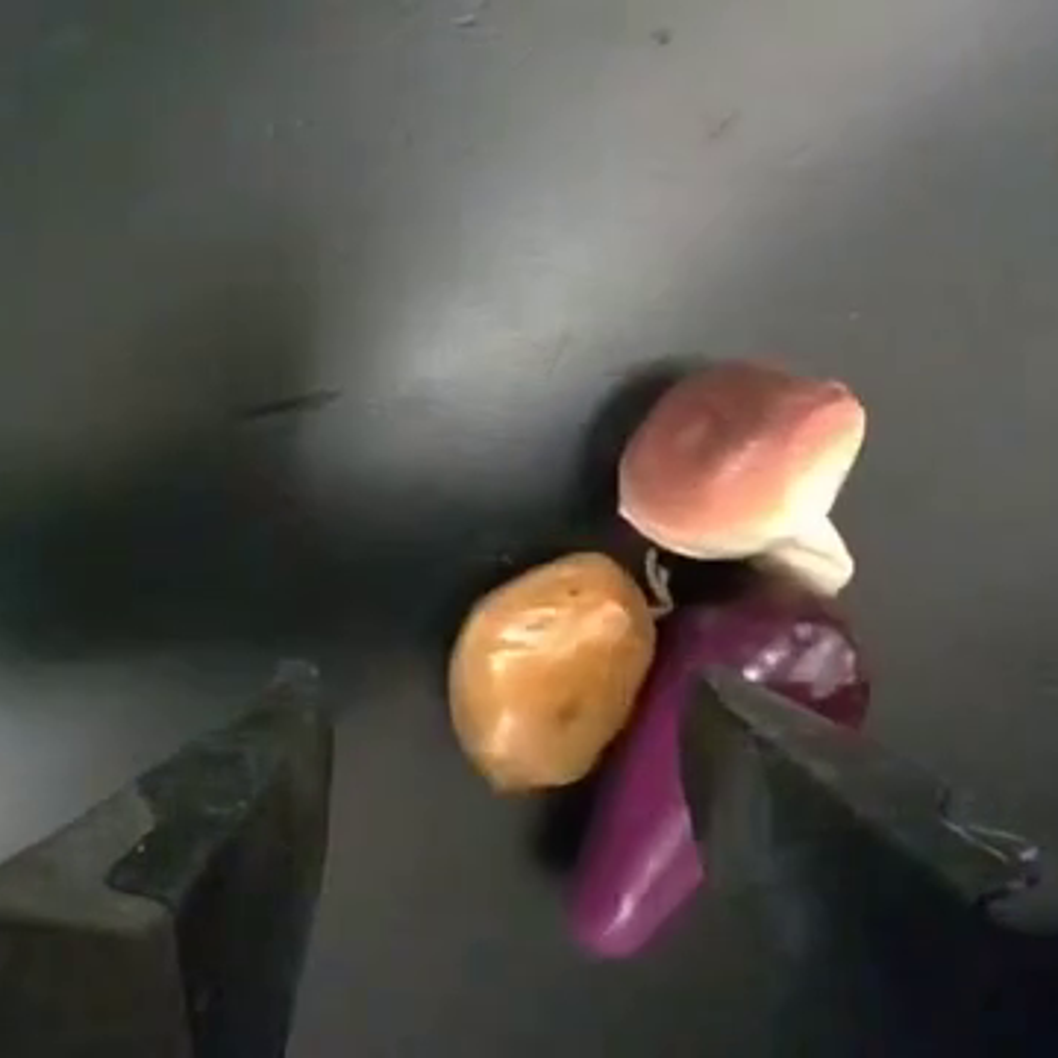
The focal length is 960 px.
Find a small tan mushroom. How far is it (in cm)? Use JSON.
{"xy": [553, 645], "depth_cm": 11.7}
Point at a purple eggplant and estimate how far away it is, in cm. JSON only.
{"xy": [771, 633], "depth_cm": 11.7}
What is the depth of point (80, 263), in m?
0.116
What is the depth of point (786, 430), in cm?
11.1
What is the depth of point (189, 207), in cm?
11.7
